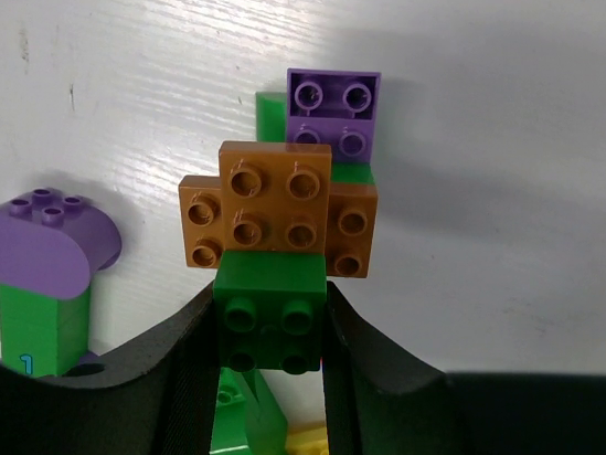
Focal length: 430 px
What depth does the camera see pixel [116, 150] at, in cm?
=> 21 centimeters
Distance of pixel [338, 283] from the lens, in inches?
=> 9 inches
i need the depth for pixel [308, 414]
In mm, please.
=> 259 millimeters
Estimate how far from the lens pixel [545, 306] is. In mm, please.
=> 215 millimeters
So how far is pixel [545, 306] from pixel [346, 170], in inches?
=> 5 inches
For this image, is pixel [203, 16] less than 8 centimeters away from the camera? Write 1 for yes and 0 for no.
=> 0
